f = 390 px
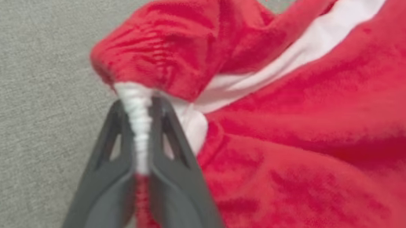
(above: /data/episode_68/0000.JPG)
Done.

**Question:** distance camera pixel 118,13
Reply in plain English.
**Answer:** The depth is 10.2 in.

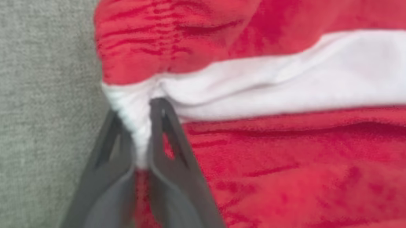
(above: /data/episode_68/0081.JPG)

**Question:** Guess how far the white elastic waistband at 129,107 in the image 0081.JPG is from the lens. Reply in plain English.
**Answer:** 3.4 in.

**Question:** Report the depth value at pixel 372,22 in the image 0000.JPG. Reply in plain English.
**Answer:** That's 6.3 in.

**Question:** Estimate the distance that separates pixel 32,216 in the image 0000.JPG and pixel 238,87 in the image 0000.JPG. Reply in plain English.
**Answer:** 4.1 in

